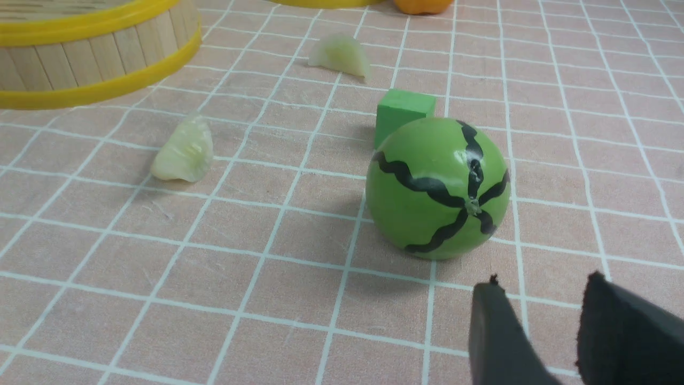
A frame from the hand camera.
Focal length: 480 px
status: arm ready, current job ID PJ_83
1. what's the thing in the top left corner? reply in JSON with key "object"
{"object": "round slatted container with yellow rims, like a steamer basket"}
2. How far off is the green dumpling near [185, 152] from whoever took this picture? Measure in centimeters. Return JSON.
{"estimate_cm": 32.1}
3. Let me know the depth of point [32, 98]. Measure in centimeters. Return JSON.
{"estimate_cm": 37.2}
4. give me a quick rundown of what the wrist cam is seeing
The camera is looking down at a surface with a pale grid pattern and several objects spread over it. There's a round green item with dark stripes, a green block, two pale dumpling-like pieces and a slatted container with yellow rims. Part of an orange item and another yellow edge show at the top, and dark gripper fingers are at the bottom right.
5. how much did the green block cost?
Can't tell the block's price from a photo.
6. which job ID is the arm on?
Job PJ_83
